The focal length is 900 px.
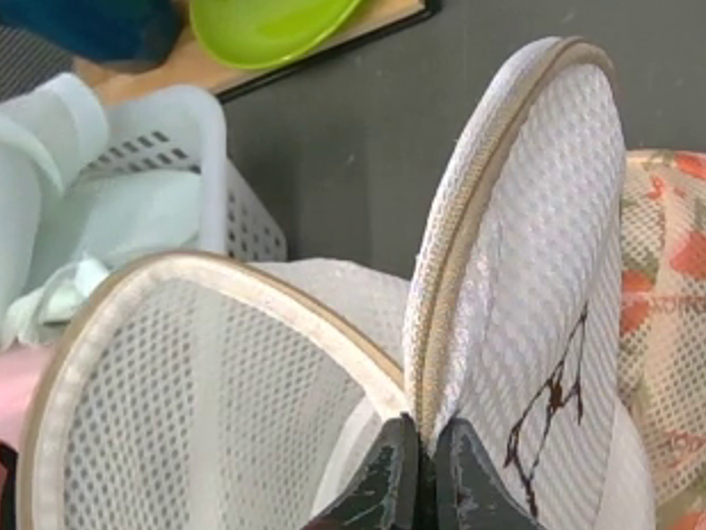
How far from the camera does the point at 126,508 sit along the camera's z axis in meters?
0.311

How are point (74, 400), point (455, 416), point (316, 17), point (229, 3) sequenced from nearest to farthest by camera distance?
point (455, 416), point (74, 400), point (316, 17), point (229, 3)

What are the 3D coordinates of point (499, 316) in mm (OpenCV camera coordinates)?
(24, 9, 147)

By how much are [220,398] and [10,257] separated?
0.446 ft

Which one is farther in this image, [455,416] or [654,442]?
[654,442]

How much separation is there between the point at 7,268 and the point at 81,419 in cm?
12.6

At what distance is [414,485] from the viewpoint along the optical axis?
0.111 meters

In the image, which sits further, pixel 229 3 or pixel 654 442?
pixel 229 3

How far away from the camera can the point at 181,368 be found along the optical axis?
1.061 ft

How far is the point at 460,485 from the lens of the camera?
0.107 metres

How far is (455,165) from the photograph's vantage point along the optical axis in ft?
0.489

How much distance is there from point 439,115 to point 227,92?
162mm

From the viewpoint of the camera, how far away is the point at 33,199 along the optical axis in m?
0.418

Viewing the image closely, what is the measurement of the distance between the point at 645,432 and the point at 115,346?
19.8 cm

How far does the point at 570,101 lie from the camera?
0.171 m

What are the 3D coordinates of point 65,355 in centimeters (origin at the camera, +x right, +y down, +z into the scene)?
(-9.5, 3.1, 31.0)

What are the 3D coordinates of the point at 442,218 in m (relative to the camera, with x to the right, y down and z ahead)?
(0.014, -0.007, 0.143)

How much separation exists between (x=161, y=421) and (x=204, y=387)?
0.063 feet

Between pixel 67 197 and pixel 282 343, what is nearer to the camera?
pixel 282 343

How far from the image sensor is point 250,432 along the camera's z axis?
1.116ft

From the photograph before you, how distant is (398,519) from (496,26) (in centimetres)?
43.3

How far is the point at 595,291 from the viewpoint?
0.175 metres

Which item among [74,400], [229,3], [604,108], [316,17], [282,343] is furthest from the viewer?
[229,3]
